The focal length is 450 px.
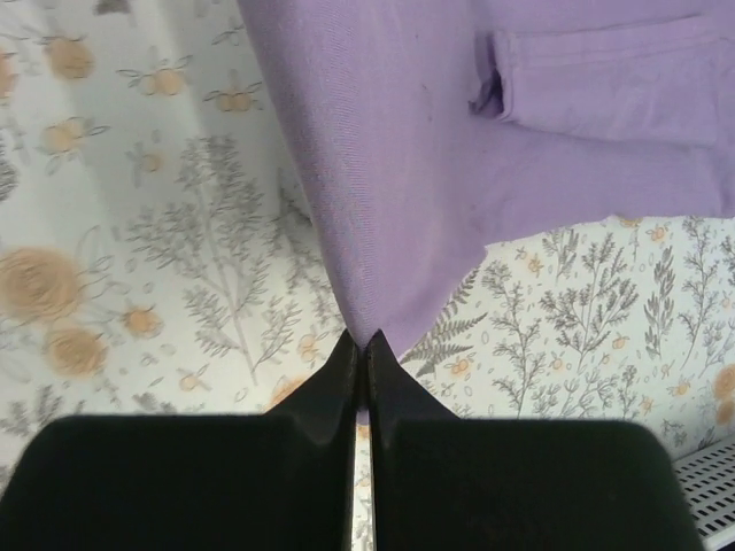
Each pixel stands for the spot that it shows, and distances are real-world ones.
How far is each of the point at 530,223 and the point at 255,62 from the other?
0.209 m

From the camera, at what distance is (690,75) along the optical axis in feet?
1.072

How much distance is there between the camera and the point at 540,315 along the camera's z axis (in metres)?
0.359

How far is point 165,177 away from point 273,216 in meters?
0.062

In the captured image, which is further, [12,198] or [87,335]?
[87,335]

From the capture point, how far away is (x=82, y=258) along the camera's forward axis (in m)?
0.240

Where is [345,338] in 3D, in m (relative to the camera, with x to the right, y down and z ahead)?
(-0.007, 0.017, 0.135)

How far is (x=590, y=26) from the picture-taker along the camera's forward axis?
29.3cm

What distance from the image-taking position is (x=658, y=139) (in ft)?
1.085

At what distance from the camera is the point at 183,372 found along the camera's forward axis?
0.903 feet

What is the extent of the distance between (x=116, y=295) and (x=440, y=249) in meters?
0.190

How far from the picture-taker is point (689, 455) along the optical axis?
0.470 metres

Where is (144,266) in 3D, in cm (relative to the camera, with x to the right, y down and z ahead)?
(-12.6, -0.8, 25.2)

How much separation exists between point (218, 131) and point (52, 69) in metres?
0.080

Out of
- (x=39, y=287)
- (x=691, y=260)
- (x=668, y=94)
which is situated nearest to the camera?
(x=39, y=287)

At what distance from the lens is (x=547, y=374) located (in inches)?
14.91

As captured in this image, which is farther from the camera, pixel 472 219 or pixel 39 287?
pixel 472 219

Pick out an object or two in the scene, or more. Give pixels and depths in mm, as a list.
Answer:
- shirt (402, 161): 226 mm
